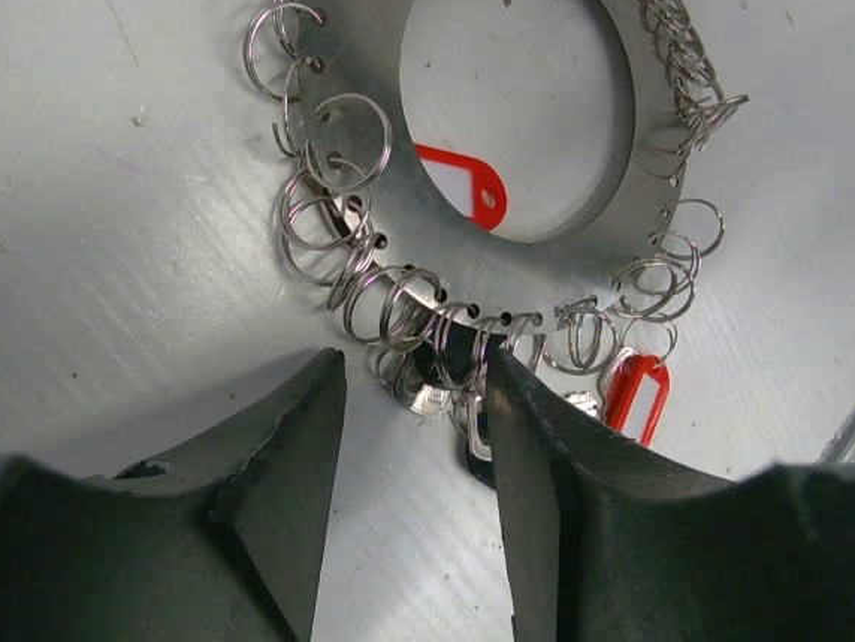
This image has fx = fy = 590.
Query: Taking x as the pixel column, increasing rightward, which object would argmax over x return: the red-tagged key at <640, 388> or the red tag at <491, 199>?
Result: The red-tagged key.
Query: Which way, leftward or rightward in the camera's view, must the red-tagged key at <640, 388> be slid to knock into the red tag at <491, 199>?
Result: Leftward.
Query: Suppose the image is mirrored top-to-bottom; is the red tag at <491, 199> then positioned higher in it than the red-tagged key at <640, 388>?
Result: No.
